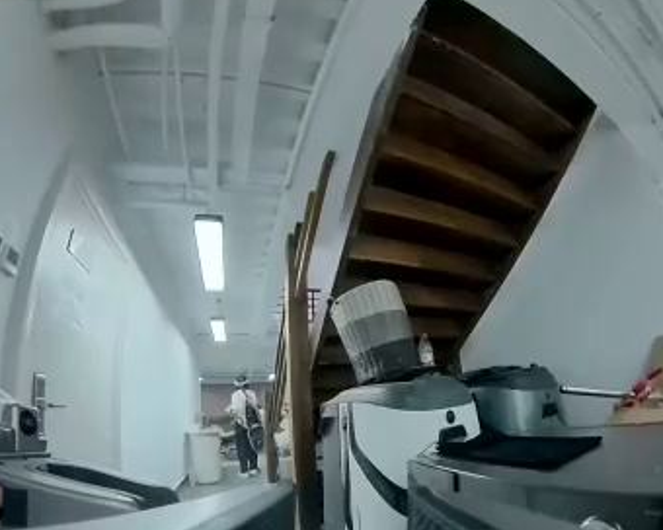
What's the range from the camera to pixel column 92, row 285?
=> roughly 1.46 m
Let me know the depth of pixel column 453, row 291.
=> roughly 2.02 m
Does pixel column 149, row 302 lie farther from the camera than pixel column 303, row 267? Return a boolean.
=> true
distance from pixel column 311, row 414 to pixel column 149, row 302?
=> roughly 1.80 m
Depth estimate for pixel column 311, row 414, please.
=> roughly 1.80 m
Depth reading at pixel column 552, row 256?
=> roughly 1.61 m
